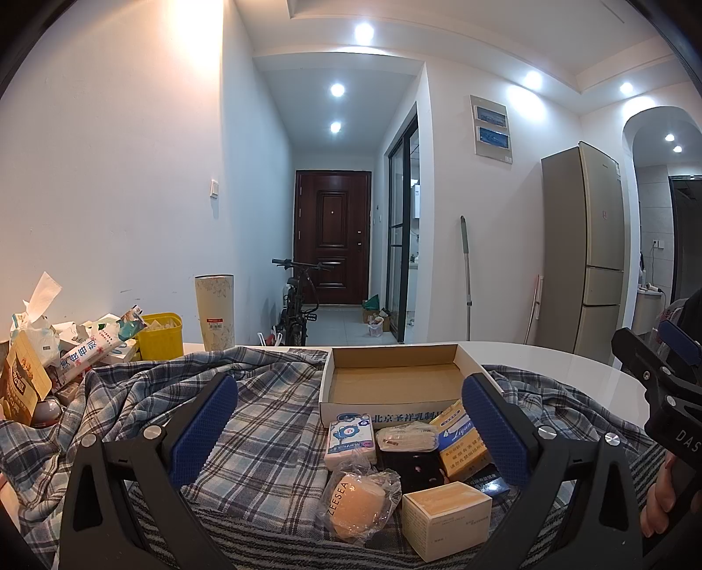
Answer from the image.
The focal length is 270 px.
> How much more distant from the viewpoint is point x=167, y=147 than point x=263, y=508? (Unit: inches)
Point x=167, y=147 is farther by 21.9 in.
> Which one is less deep in the scene, point x=180, y=340 or point x=388, y=177?
Point x=180, y=340 is nearer the lens.
> Estimate the distance between the camera and the yellow tub located at x=160, y=335. (Unit: inches)
15.2 in from the camera.
